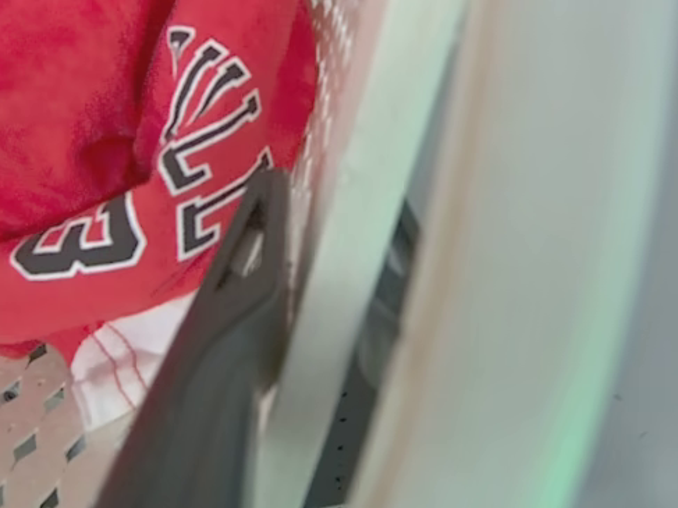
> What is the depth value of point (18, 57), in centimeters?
15.8 cm
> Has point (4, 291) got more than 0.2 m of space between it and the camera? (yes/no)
no
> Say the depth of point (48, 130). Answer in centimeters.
16.1 cm
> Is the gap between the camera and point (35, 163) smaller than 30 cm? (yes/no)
yes
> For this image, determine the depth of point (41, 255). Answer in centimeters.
16.1 cm
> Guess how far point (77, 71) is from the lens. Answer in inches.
6.2 in
